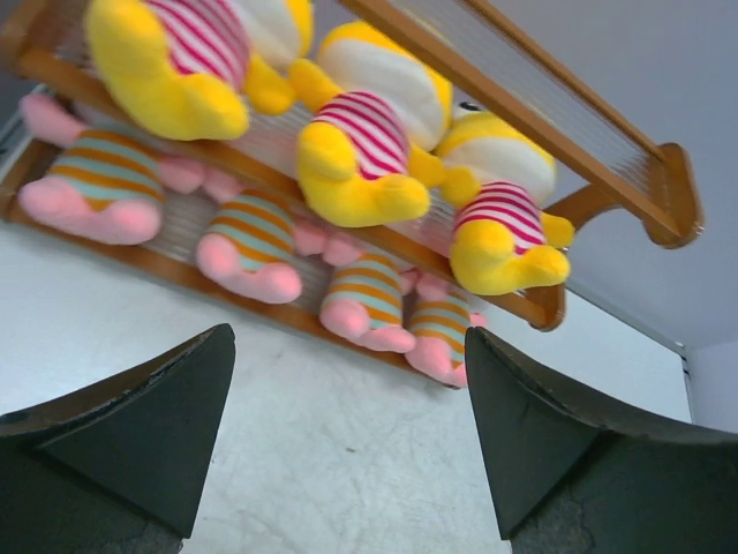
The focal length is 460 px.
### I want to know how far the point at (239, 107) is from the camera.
27.3cm

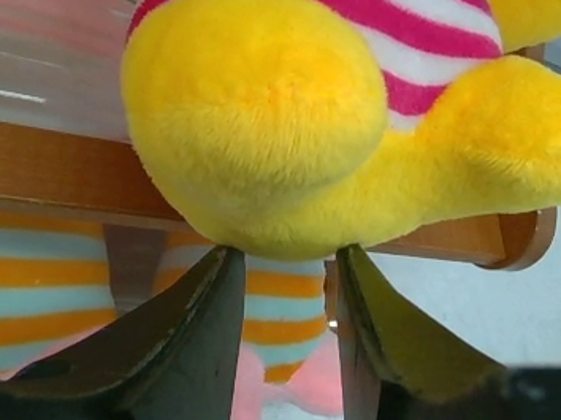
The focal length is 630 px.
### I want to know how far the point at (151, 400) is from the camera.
6.8cm

